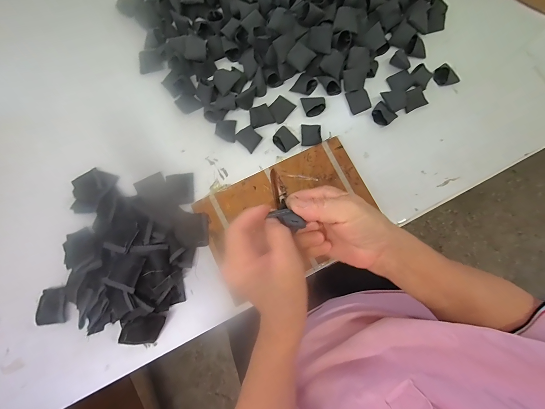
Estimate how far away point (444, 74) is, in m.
0.453
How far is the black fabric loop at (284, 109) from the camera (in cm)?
45.2
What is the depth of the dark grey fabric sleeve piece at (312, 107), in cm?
45.4
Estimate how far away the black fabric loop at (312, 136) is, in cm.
44.3
